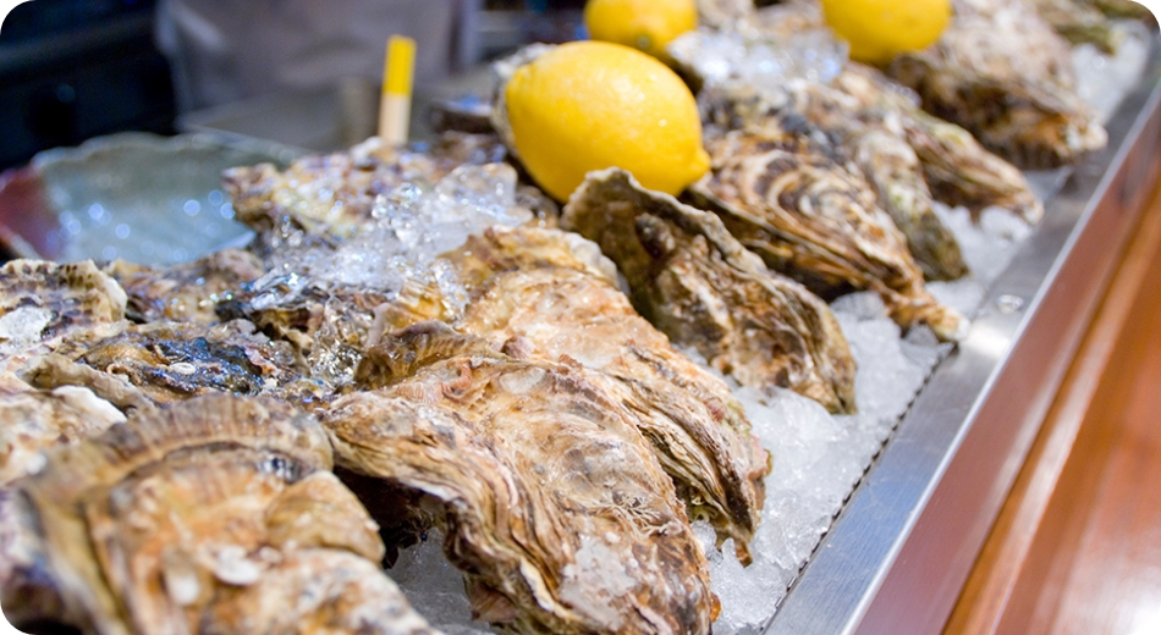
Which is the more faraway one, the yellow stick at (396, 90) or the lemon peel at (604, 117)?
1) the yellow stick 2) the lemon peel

1

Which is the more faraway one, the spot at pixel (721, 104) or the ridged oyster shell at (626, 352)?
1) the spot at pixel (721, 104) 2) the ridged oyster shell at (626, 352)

1

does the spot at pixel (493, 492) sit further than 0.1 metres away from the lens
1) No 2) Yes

2

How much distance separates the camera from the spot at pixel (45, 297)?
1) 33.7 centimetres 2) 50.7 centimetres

1

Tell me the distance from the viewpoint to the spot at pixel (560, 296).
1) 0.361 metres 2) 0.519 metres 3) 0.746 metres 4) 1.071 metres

1

